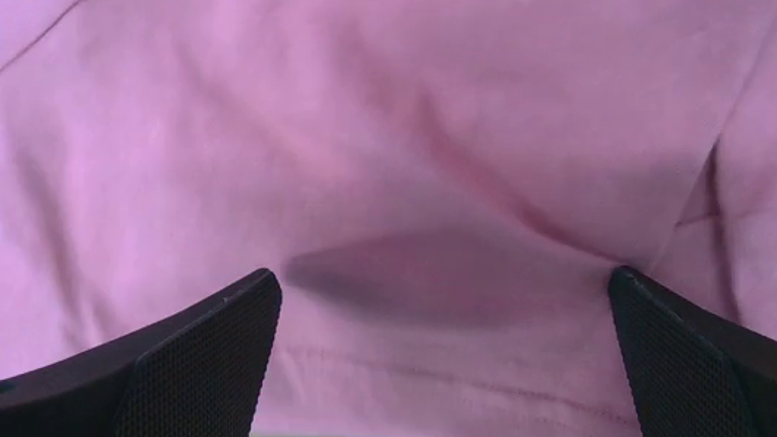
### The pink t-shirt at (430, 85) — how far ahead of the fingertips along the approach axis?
3.6 centimetres

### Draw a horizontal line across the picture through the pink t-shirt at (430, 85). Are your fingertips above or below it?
Below

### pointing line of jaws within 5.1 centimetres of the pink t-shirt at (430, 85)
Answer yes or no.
Yes

